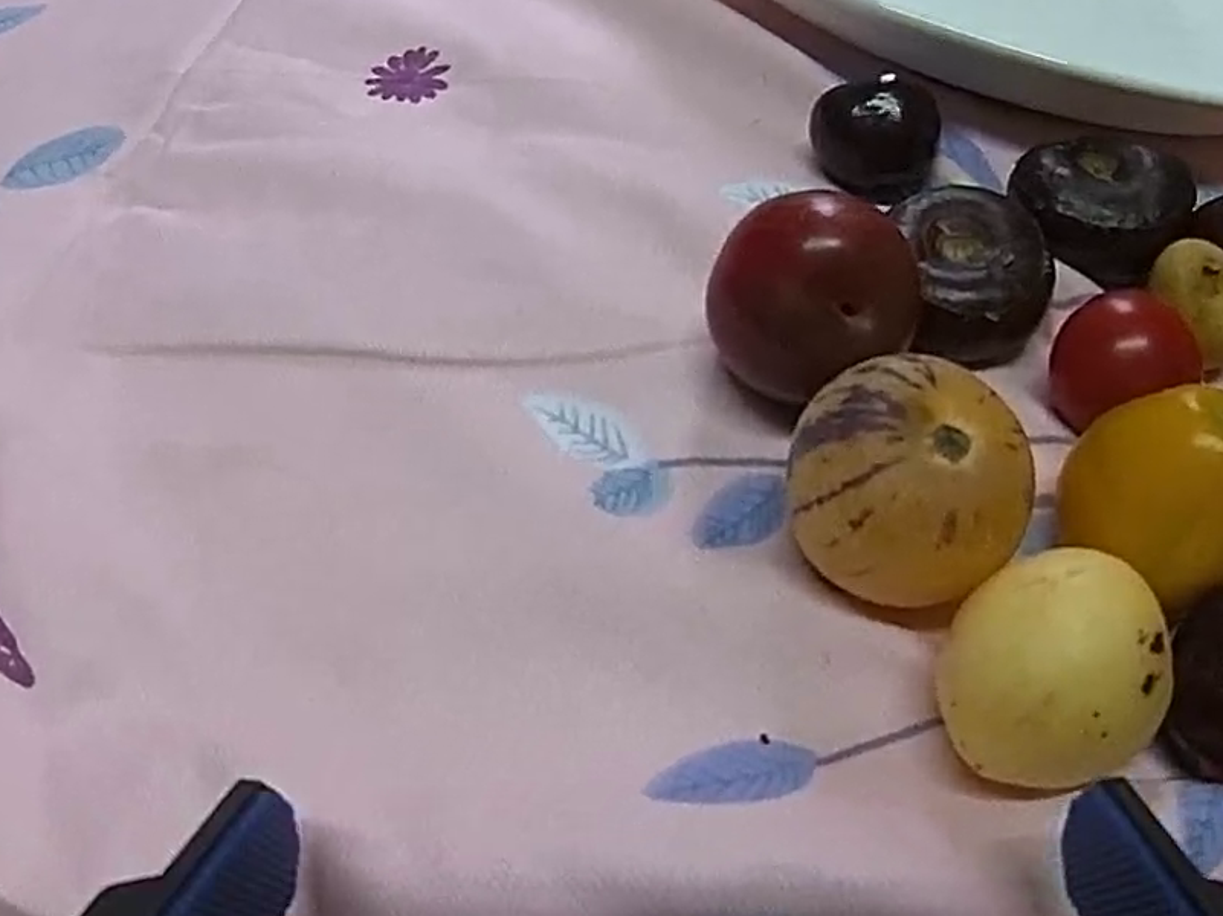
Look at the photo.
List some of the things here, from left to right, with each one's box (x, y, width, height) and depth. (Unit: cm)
1. red tomato: [705, 189, 217, 216]; 15.9 cm
2. yellow oval fruit: [786, 354, 249, 255]; 13.8 cm
3. pale yellow round fruit: [934, 548, 239, 243]; 12.0 cm
4. red tomato: [1047, 289, 156, 142]; 16.6 cm

